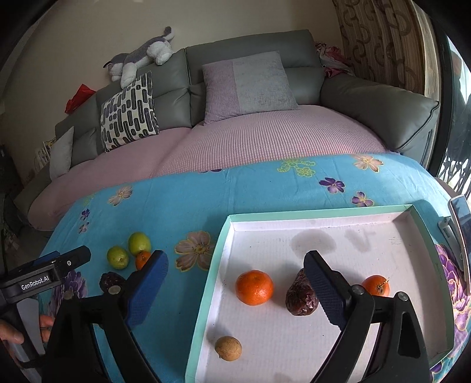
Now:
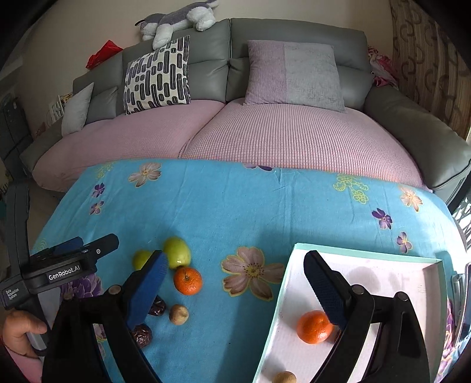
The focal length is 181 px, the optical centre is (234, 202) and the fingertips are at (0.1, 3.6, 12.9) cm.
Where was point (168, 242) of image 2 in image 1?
[131, 236]
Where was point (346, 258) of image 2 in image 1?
[286, 223]
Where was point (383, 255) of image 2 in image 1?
[331, 212]
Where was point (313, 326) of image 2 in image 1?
[246, 285]
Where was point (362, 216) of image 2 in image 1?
[308, 187]
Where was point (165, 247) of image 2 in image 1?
[129, 241]
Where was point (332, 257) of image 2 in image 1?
[270, 224]
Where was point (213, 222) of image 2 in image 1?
[169, 219]
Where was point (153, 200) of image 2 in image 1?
[126, 212]
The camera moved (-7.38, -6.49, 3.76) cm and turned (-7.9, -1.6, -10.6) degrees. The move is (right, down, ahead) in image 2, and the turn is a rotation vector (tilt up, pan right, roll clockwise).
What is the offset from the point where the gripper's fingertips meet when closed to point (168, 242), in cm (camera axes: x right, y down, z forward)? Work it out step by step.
In image 1: (131, 236)
Lens distortion: significant, but it mostly cancels in the depth
With the camera's turn undone = (131, 236) rotated by (7.9, 1.6, 10.6) degrees = (136, 192)
Disparity in y = 192 - 242 = -50 px
Pixels from centre = 192 - 202 = -10 px
Depth = (focal length * move down - pixels from centre * move ahead) / disparity = (181 * (-6.49) - (-10) * 3.76) / (-50) = (-1174.69 - (-37.6)) / (-50) = -1137.09 / (-50) = 22.7 cm
Right of the camera ≈ -8.8 cm
Down from the camera ≈ 5.3 cm
From the fingertips = (right, down, depth) - fingertips = (-8.8, 5.3, 22.7) - (0.1, 3.6, 12.9) = (-8.9, 1.7, 9.8) cm
Is that point where the fingertips would close? no
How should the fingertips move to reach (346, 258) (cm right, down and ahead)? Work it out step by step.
In image 1: (286, 223)
Lens distortion: too large to triangulate
Depth by eye ≈ 19.4 cm
Right of the camera ≈ 14.5 cm
Down from the camera ≈ 7.3 cm
From the fingertips = (right, down, depth) - fingertips = (14.5, 7.3, 19.4) - (0.1, 3.6, 12.9) = (14.4, 3.7, 6.5) cm
Is that point where the fingertips would close? no
